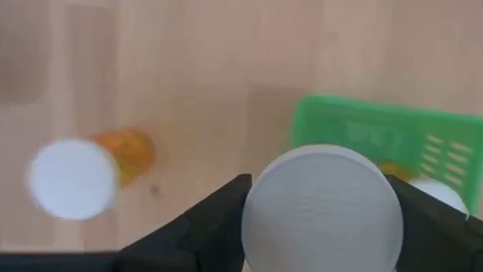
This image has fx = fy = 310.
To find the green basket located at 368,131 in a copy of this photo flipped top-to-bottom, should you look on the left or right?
right

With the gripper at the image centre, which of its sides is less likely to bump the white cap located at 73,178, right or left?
right

